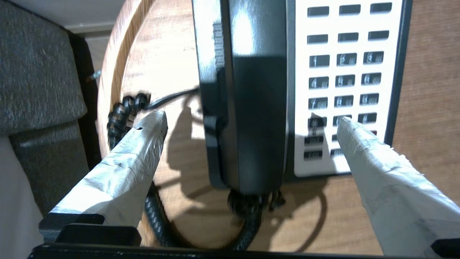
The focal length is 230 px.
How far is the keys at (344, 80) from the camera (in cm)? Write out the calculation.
Physical size ≈ 1.4 cm
Opposite edges: (335, 81), (355, 80)
Size in pixels = √((355 - 335)² + (81 - 80)²) = 20 px
Distance from the camera = focal length · physical size / size in pixels = 230 · 1.4 / 20 = 16.1 cm
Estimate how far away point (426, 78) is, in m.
0.213
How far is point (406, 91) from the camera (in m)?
0.213
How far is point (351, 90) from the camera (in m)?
0.170
